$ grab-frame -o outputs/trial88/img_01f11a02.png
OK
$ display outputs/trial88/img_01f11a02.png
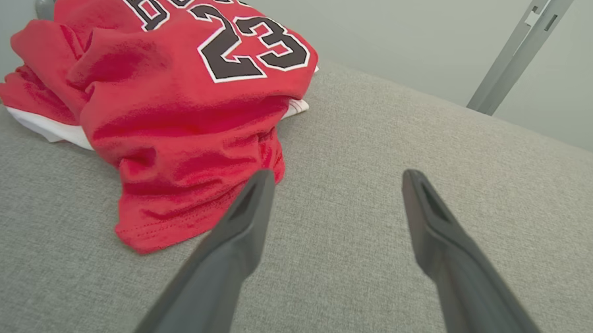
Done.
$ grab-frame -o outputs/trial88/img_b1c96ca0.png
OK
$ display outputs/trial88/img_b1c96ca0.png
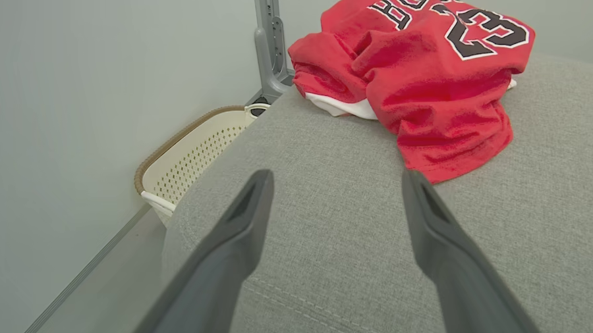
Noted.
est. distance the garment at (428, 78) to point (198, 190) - 22 centimeters
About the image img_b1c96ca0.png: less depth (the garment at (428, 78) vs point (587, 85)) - the garment at (428, 78)
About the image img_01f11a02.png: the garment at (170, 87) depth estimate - 21 centimeters
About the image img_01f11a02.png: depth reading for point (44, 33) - 25 centimeters
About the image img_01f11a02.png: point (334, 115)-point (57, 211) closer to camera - point (57, 211)
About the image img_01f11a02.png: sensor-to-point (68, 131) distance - 24 centimeters
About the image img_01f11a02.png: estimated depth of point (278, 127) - 31 centimeters
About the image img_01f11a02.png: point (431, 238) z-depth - 8 centimeters
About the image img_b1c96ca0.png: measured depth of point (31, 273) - 47 centimeters
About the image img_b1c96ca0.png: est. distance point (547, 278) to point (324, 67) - 26 centimeters
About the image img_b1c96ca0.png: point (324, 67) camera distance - 33 centimeters
